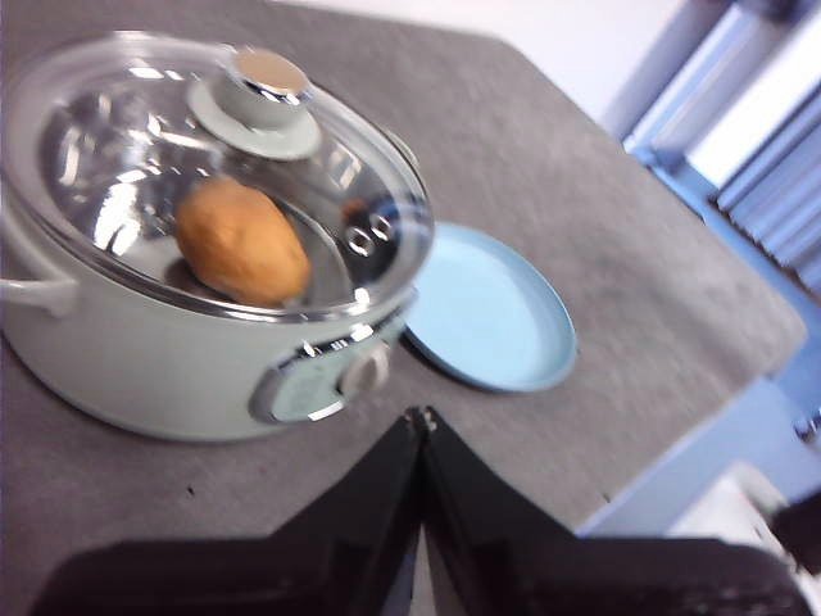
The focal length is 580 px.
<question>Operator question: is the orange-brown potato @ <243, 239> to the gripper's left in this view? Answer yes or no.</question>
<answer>Yes</answer>
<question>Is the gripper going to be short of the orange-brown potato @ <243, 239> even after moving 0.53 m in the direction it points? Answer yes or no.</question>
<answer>No</answer>
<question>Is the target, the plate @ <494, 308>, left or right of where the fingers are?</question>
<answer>Right</answer>
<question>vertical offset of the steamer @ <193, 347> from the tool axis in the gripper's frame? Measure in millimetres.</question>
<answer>39 mm down</answer>
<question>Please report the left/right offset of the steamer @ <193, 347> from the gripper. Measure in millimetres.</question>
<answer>104 mm left</answer>
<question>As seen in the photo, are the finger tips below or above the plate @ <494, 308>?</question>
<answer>Below</answer>
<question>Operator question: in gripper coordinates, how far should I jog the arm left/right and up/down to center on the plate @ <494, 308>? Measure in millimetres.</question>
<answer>73 mm right / 127 mm down</answer>
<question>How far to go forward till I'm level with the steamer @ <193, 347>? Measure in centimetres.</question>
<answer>Approx. 13.1 cm</answer>
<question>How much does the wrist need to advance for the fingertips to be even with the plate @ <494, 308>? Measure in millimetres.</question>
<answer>Approx. 418 mm</answer>
